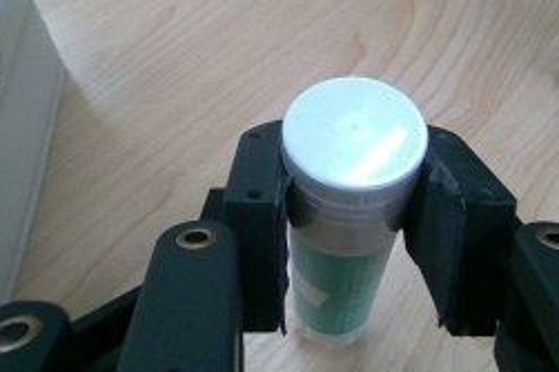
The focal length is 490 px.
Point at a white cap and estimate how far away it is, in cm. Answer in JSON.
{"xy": [352, 183], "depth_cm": 8.2}
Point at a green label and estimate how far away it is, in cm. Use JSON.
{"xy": [335, 281], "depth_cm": 11.0}
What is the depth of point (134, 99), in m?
0.235
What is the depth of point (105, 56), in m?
0.253
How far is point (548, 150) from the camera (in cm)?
22.0
